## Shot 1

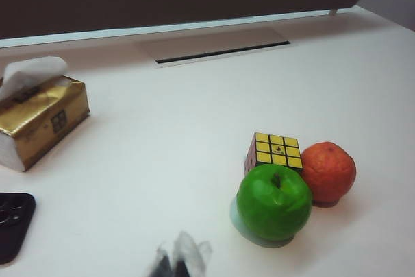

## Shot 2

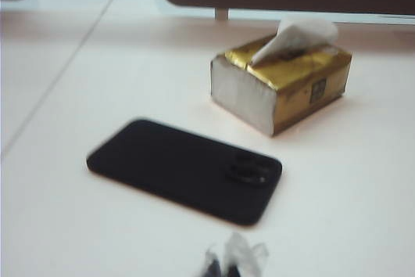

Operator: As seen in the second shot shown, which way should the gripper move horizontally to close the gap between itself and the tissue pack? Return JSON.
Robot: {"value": "right"}
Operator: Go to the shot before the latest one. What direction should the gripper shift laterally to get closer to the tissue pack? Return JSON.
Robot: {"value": "left"}
